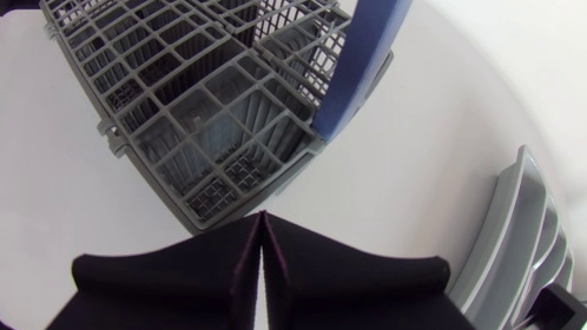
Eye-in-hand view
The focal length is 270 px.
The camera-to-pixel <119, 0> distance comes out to 11 cm.
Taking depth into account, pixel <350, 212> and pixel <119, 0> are 24 cm apart.
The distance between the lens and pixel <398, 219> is 25 cm.
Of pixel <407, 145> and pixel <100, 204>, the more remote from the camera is pixel <407, 145>.
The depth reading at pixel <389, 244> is 24 cm.
